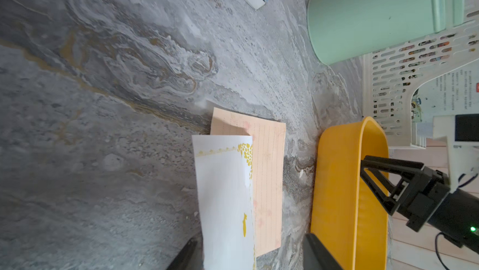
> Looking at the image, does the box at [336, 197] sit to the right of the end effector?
Yes.
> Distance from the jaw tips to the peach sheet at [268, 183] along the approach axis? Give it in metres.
0.101 m.
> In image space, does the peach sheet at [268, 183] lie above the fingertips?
Yes.
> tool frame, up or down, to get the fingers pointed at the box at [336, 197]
Down.
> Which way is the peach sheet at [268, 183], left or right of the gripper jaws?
Right.
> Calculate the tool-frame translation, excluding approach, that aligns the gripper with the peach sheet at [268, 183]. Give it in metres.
Right 0.018 m, down 0.048 m.
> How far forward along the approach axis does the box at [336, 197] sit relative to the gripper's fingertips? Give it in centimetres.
11.9 cm.
